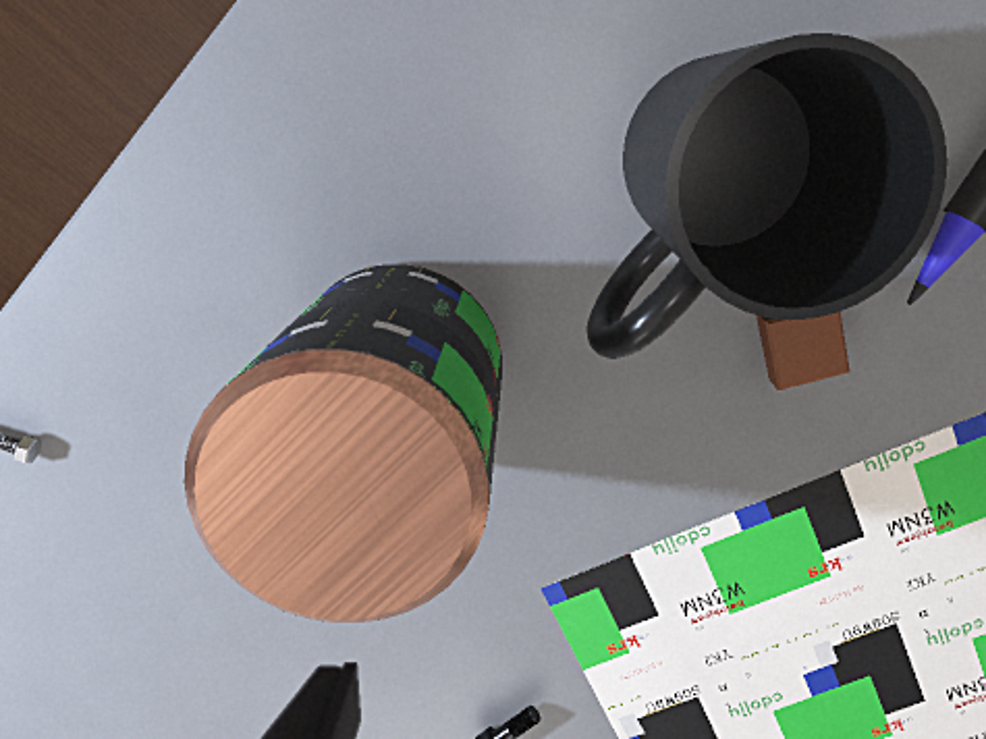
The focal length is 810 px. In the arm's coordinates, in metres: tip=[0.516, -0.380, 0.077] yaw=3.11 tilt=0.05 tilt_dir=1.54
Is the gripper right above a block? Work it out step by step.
Block: at (804, 349)
Spot straight below the gripper: (633, 346)
Offset right in the image: about 0.069 m
Offset up in the image: about -0.021 m
Image right, in the arm's axes = (cos(yaw), sin(yaw)) = (cos(3.11), sin(3.11)) = (-1.000, 0.032)
Image up, in the arm's axes = (-sin(yaw), cos(yaw)) = (-0.032, -1.000)
Move = offset right * image right + offset up * image up = 0.069 * (-1.000, 0.032) + (-0.021) * (-0.032, -1.000) = (-0.068, 0.023) m
Goal = tip + move = (0.516, -0.380) + (-0.068, 0.023) = (0.448, -0.357) m
Distance to move = sqrt((-0.068)^2 + 0.023^2) = 0.072 m
Lined up (within 0.02 m)? 0.072 >= 0.02, so no
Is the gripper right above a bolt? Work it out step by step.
Bolt: at (513, 725)
Spot straight below the gripper: (633, 346)
Offset right in the image: about -0.035 m
Offset up in the image: about -0.187 m
Image right, in the arm's axes = (cos(yaw), sin(yaw)) = (cos(3.11), sin(3.11)) = (-1.000, 0.032)
Image up, in the arm's axes = (-sin(yaw), cos(yaw)) = (-0.032, -1.000)
Move = offset right * image right + offset up * image up = -0.035 * (-1.000, 0.032) + (-0.187) * (-0.032, -1.000) = (0.041, 0.186) m
Goal = tip + move = (0.516, -0.380) + (0.041, 0.186) = (0.557, -0.194) m
Distance to move = sqrt(0.041^2 + 0.186^2) = 0.190 m
Lined up (within 0.02 m)? 0.190 >= 0.02, so no
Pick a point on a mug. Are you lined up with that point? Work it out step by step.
Mug: at (775, 183)
Spot straight below the gripper: (633, 346)
Offset right in the image: about 0.056 m
Offset up in the image: about 0.036 m
Image right, in the arm's axes = (cos(yaw), sin(yaw)) = (cos(3.11), sin(3.11)) = (-1.000, 0.032)
Image up, in the arm's axes = (-sin(yaw), cos(yaw)) = (-0.032, -1.000)
Move = offset right * image right + offset up * image up = 0.056 * (-1.000, 0.032) + 0.036 * (-0.032, -1.000) = (-0.057, -0.034) m
Goal = tip + move = (0.516, -0.380) + (-0.057, -0.034) = (0.459, -0.414) m
Distance to move = sqrt((-0.057)^2 + (-0.034)^2) = 0.066 m
Lined up (within 0.02 m)? 0.066 >= 0.02, so no
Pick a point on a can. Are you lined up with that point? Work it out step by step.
Can: at (353, 449)
Spot straight below the gripper: (633, 346)
Offset right in the image: about -0.069 m
Offset up in the image: about -0.015 m
Image right, in the arm's axes = (cos(yaw), sin(yaw)) = (cos(3.11), sin(3.11)) = (-1.000, 0.032)
Image up, in the arm's axes = (-sin(yaw), cos(yaw)) = (-0.032, -1.000)
Move = offset right * image right + offset up * image up = -0.069 * (-1.000, 0.032) + (-0.015) * (-0.032, -1.000) = (0.069, 0.013) m
Goal = tip + move = (0.516, -0.380) + (0.069, 0.013) = (0.585, -0.367) m
Distance to move = sqrt(0.069^2 + 0.013^2) = 0.070 m
Lined up (within 0.02 m)? 0.070 >= 0.02, so no
